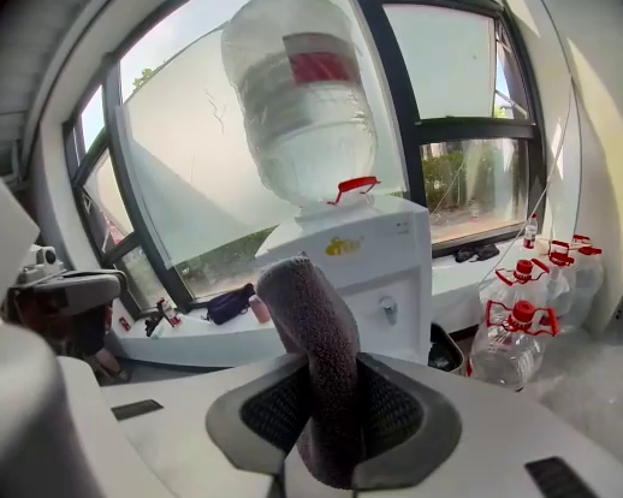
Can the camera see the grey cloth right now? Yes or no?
yes

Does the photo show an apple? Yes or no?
no

